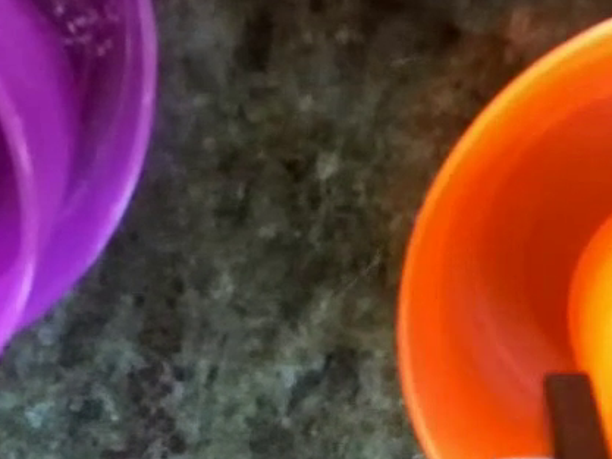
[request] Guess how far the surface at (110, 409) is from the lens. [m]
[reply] around 0.249 m
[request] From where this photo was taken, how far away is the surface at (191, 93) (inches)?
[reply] around 9.1 in
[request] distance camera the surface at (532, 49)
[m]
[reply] around 0.227 m
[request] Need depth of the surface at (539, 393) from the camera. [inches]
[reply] around 9.4 in
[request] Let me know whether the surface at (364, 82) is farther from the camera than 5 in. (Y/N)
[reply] Y
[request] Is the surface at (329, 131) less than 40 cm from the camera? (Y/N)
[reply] Y
